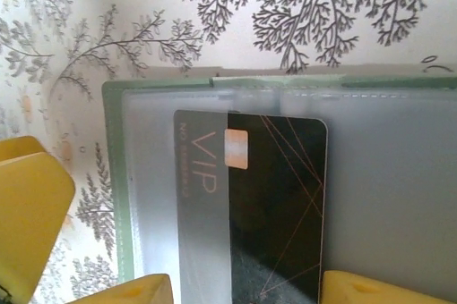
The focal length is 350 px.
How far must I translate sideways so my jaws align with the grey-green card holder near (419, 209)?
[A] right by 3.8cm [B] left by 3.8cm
[A] right by 3.8cm
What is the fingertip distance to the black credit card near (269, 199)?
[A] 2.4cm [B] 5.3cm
[A] 2.4cm
